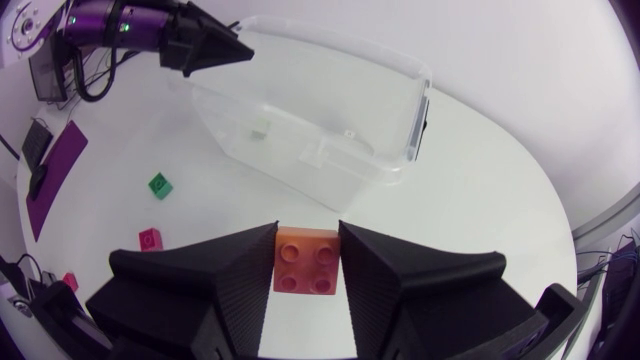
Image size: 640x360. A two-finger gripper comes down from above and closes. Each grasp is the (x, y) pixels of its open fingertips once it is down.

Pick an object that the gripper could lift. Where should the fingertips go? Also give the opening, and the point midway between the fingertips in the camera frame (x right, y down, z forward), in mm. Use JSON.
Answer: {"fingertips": [[147, 202], [177, 173]], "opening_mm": 75, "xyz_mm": [-250, 33, 324]}

